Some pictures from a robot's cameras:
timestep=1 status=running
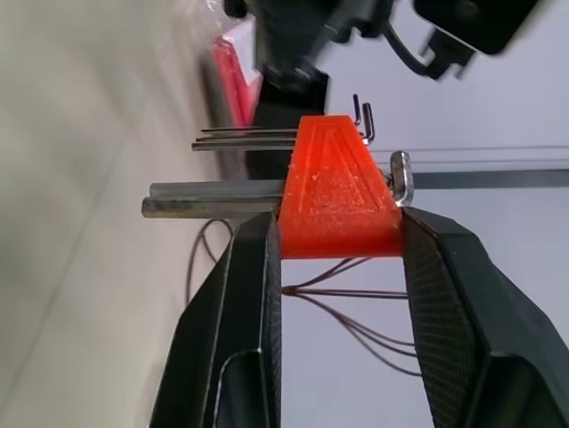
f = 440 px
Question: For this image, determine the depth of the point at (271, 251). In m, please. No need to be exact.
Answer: 0.08 metres

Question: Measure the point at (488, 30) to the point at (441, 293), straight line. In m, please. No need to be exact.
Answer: 0.13 metres

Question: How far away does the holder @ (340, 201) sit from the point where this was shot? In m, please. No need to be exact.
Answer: 0.10 metres

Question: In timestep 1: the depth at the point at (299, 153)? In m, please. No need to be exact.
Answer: 0.12 metres

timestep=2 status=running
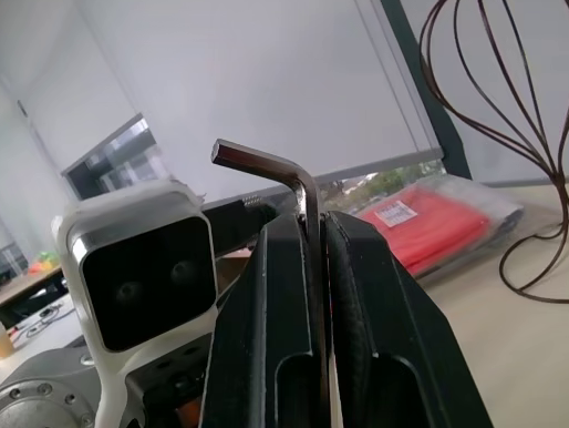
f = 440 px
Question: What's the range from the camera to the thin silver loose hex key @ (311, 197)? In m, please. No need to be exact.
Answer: 0.11 metres

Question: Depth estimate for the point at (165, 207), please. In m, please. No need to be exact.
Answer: 0.14 metres

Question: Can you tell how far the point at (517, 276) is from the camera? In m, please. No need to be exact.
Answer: 0.44 metres

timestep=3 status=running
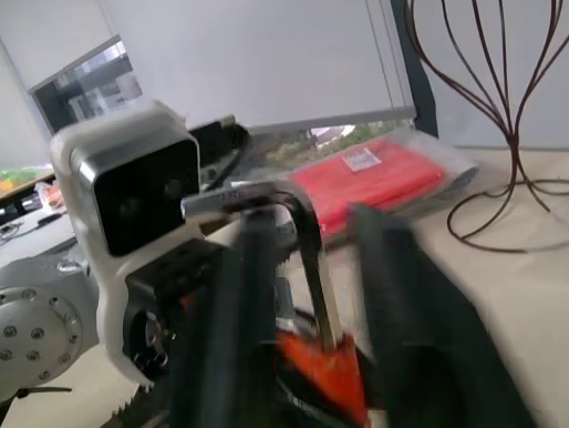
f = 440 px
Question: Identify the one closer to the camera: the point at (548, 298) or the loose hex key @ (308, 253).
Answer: the loose hex key @ (308, 253)

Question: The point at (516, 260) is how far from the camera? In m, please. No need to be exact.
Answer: 0.40 metres

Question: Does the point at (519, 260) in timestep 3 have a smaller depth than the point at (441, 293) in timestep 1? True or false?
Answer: false

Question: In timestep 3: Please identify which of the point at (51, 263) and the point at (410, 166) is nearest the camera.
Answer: the point at (51, 263)

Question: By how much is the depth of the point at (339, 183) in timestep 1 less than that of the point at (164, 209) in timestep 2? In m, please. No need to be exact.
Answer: 0.03 metres

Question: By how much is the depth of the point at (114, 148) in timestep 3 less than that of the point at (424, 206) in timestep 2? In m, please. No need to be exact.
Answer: 0.42 metres

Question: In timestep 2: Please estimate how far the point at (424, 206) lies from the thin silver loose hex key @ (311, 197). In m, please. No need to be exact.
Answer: 0.48 metres

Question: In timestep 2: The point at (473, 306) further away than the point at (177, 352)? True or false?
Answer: true

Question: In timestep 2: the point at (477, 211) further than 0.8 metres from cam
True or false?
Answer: false

